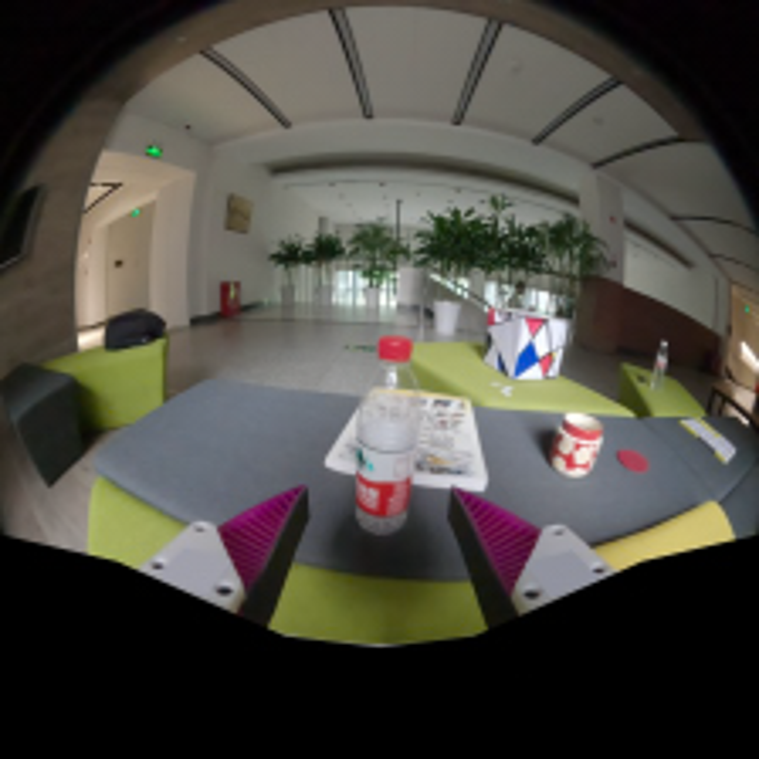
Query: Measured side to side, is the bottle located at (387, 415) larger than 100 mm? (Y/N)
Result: N
